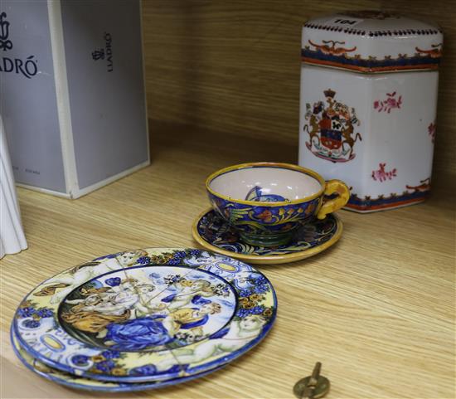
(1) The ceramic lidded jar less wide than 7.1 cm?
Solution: Nope.
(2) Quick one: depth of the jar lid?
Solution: About 100.5 cm.
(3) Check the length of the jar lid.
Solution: About 13.9 cm.
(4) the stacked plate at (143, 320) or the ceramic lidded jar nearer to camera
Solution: The stacked plate.
